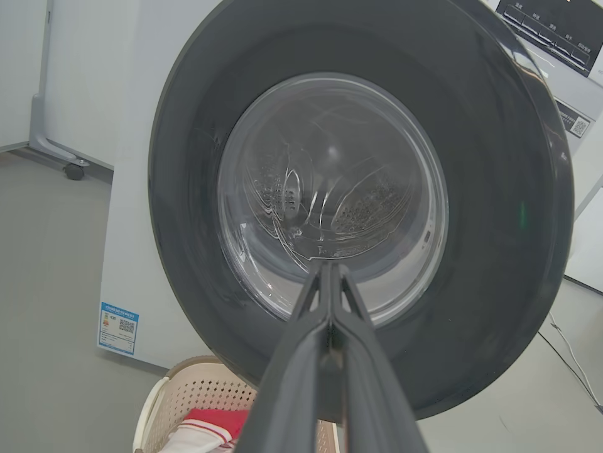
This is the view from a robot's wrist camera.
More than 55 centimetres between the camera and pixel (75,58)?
Yep

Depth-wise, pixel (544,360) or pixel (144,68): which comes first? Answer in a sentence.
Pretty sure it's pixel (144,68).

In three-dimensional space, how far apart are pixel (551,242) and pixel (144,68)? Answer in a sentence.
They're about 44.5 centimetres apart.

